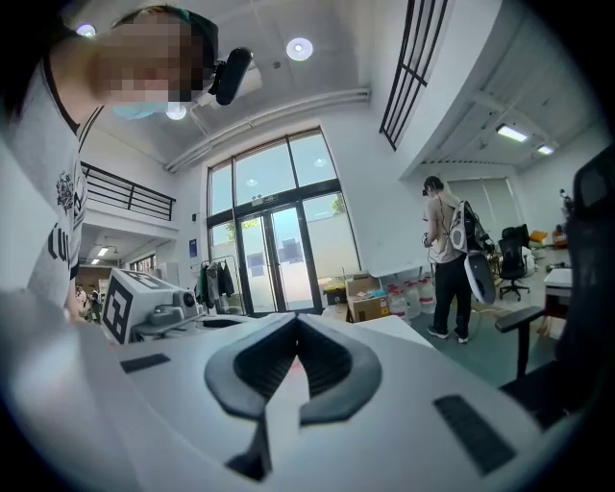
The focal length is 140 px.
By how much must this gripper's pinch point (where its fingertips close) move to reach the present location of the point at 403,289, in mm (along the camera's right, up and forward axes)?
(1392, -536, 1561)

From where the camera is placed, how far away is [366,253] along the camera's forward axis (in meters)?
2.37

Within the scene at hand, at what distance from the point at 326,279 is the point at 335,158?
2.42 meters

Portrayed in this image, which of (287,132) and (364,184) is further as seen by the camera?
(287,132)

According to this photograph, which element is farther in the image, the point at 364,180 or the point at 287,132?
the point at 287,132

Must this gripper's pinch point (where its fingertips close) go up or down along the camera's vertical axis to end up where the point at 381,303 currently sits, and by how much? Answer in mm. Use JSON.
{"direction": "down", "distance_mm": 669}

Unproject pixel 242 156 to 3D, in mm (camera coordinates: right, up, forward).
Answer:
(-1506, 2375, 3356)

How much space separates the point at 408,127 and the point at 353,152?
121.8cm

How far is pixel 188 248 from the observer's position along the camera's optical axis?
121.75 inches

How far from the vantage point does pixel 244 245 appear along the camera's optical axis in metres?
3.10

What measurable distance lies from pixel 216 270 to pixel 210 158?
3031 millimetres

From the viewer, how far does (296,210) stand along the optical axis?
9.686 ft

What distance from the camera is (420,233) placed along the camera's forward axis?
214.5 cm

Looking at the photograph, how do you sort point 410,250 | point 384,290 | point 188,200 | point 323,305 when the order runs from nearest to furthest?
point 384,290 < point 410,250 < point 323,305 < point 188,200

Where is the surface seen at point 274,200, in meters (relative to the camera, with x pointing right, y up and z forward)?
(-0.537, 0.966, 2.991)

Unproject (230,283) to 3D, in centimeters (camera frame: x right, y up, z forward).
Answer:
(-136.1, -74.9, 265.4)

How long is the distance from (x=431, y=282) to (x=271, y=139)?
4.39 meters

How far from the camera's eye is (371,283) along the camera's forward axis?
2.00 meters

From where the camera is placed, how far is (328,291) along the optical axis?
2.38 metres

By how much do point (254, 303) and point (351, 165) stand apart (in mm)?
3447

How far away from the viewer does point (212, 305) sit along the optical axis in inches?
101.72

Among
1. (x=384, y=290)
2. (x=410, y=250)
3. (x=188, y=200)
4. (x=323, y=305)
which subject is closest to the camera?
(x=384, y=290)

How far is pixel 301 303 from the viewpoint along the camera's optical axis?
2.77 m

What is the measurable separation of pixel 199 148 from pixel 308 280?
4325mm

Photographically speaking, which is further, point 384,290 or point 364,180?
point 364,180

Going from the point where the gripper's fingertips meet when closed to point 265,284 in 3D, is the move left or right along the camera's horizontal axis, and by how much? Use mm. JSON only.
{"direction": "left", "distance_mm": 695}

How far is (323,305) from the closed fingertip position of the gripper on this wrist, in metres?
2.80
